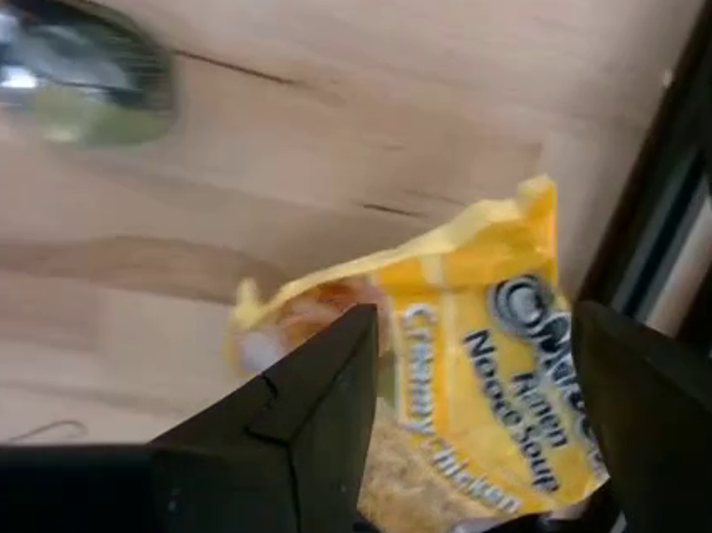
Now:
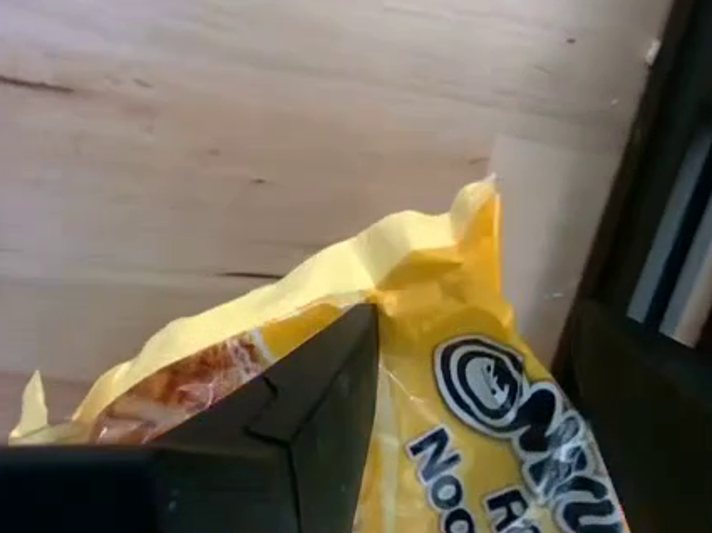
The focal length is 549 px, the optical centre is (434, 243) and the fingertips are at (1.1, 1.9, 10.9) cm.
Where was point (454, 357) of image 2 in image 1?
[506, 286]
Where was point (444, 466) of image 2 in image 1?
[485, 351]
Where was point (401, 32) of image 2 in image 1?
[493, 57]
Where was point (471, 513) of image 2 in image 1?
[501, 382]
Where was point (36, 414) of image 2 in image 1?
[247, 304]
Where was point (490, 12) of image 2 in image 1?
[551, 45]
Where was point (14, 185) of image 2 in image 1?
[251, 137]
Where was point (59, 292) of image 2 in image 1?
[268, 205]
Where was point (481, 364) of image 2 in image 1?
[524, 292]
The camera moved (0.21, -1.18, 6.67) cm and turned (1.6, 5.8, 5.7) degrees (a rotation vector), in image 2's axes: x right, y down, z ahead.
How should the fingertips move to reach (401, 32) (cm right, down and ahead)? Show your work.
In image 1: (493, 57)
Lens distortion: small
Without the rotation = (493, 57) rotated by (-1.6, -5.8, -5.7) degrees = (419, 73)
Shift in y = 73 − 32 = 41 px
Pixels from centre = 73 − 243 = -170 px
Depth = (focal length × move down − pixels from centre × move ahead) / shift = (549 × (-1.18) − (-170) × 6.67) / 41 = (-647.82 − (-1133.9)) / 41 = 486.08 / 41 = 11.9 cm
Right of the camera = (x − centre x) × depth / focal length = (401 − 434) × 11.9 / 549 = -0.7 cm
Down from the camera = (y − centre y) × depth / focal length = (32 − 243) × 11.9 / 549 = -4.6 cm
Offset = (right, down, depth) − fingertips = (-0.7, -4.6, 11.9) − (1.1, 1.9, 10.9) = (-1.8, -6.5, 1.0) cm
Would closing now pinch that exact spot? no
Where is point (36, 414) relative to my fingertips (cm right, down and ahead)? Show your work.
In image 1: (247, 304)
Lens distortion: small
Without the rotation = (247, 304) rotated by (-1.6, -5.8, -5.7) degrees = (190, 344)
Shift in x = 190 − 36 = 154 px
Pixels from centre = 190 − 434 = -244 px
Depth = (focal length × move right − pixels from centre × move ahead) / shift = (549 × 0.21 − (-244) × 6.67) / 154 = (115.29 − (-1627.48)) / 154 = 1742.77 / 154 = 11.3 cm
Right of the camera = (x − centre x) × depth / focal length = (36 − 434) × 11.3 / 549 = -8.2 cm
Down from the camera = (y − centre y) × depth / focal length = (414 − 243) × 11.3 / 549 = 3.5 cm
Offset = (right, down, depth) − fingertips = (-8.2, 3.5, 11.3) − (1.1, 1.9, 10.9) = (-9.3, 1.6, 0.4) cm
Would closing now pinch that exact spot? no
